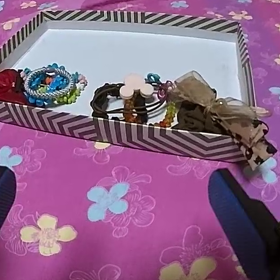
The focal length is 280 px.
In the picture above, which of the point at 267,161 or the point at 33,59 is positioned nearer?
the point at 267,161

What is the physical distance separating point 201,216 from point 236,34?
0.279 meters

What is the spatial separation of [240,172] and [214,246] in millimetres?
76

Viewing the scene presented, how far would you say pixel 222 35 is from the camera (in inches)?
14.83

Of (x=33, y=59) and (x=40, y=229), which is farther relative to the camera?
(x=33, y=59)

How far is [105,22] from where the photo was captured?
0.404m

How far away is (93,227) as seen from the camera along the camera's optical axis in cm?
21.5

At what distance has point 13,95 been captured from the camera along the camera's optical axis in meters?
0.276

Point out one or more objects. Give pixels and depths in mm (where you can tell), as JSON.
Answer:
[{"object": "tray", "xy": [122, 132], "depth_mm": 247}, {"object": "gauzy beige ribbon bow", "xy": [212, 103], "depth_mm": 240}, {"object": "pink flowered cover", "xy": [122, 215], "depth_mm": 222}, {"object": "blue beaded bracelet", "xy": [51, 81]}]

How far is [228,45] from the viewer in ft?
1.236

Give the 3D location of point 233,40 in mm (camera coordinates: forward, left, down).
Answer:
(377, -144, -144)

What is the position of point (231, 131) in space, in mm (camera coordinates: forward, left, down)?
(222, -76, -5)

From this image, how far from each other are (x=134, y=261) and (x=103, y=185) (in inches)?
2.91

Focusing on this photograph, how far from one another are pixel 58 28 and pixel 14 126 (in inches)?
8.87

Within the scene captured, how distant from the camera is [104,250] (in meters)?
0.202

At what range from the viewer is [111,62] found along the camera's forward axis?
0.358 metres

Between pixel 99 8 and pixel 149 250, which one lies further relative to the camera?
pixel 99 8

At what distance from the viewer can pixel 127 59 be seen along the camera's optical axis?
36.0 cm
